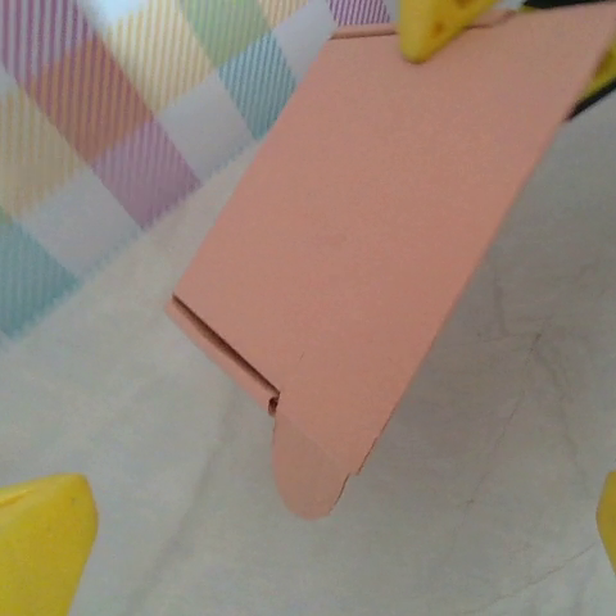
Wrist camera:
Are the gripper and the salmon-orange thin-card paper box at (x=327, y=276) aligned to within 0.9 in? Yep
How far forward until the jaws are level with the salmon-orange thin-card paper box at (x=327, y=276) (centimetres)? 8.8
